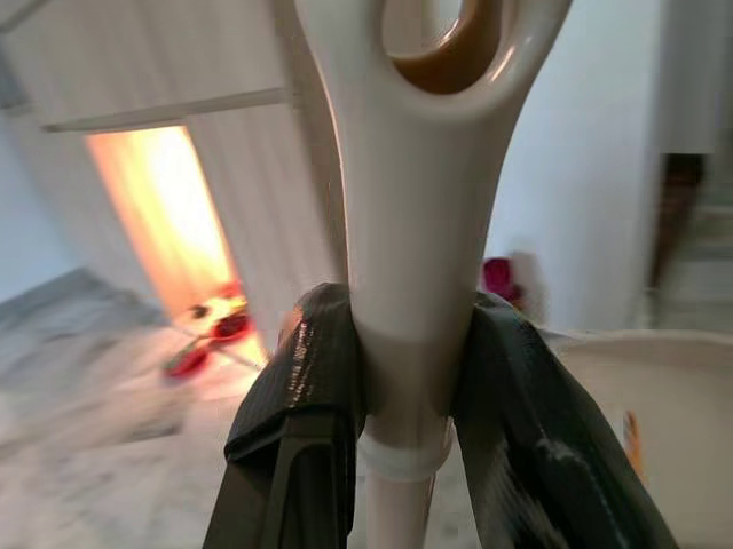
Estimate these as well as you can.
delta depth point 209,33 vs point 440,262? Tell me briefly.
Just about 0.804 metres.
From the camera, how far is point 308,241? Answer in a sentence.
Its depth is about 0.951 metres.
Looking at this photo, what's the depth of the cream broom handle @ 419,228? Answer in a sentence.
The depth is 0.065 metres.
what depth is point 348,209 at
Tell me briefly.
About 0.070 metres from the camera.
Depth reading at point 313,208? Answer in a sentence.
That's 0.897 metres.
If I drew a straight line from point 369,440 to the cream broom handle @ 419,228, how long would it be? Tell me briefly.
Around 0.052 metres.
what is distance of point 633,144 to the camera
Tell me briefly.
Estimated at 0.902 metres.
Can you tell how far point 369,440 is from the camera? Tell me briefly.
0.096 metres, roughly.
